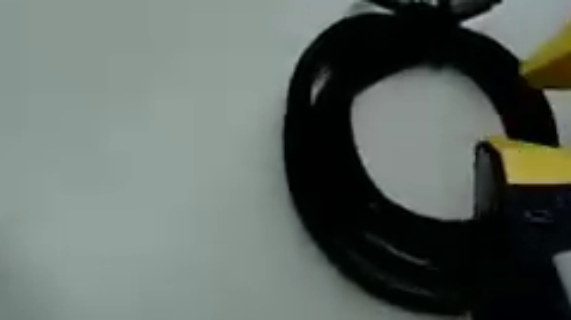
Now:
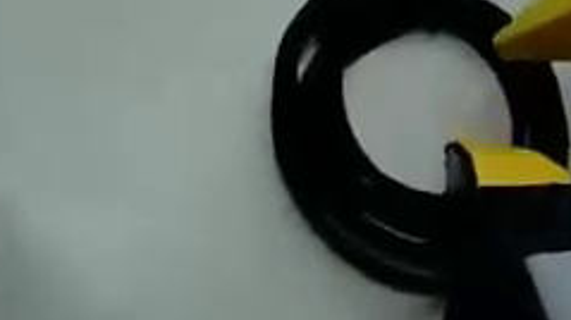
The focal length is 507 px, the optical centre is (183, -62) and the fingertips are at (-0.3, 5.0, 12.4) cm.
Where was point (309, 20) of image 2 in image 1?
[321, 51]
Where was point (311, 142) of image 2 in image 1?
[322, 169]
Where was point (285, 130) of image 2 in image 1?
[296, 155]
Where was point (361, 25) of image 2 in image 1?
[370, 57]
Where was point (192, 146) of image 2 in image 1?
[204, 168]
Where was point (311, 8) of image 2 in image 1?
[323, 40]
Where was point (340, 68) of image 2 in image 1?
[349, 96]
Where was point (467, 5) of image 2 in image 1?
[471, 42]
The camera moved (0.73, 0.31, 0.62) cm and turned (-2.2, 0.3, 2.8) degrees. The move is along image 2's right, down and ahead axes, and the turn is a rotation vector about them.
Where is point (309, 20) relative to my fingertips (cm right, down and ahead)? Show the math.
Same point in image 1: (321, 51)
Lens distortion: too large to triangulate
Estimated depth ≈ 16.4 cm
Right of the camera = (x − centre x) × depth ÷ focal length = (309 − 183) × 16.4 ÷ 507 = 4.1 cm
Down from the camera = (y − centre y) × depth ÷ focal length = (20 − (-62)) × 16.4 ÷ 507 = 2.7 cm
Offset = (right, down, depth) − fingertips = (4.1, 2.7, 16.4) − (-0.3, 5.0, 12.4) = (4.4, -2.3, 4.0) cm
Would the fingertips close on that exact spot? no
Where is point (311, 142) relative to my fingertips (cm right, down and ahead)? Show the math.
Same point in image 1: (322, 169)
Lens distortion: too large to triangulate
Estimated depth ≈ 13.4 cm
Right of the camera ≈ 3.7 cm
Down from the camera ≈ 5.9 cm
Offset = (right, down, depth) − fingertips = (3.7, 5.9, 13.4) − (-0.3, 5.0, 12.4) = (4.0, 0.9, 1.0) cm
Would the fingertips close on that exact spot? maybe
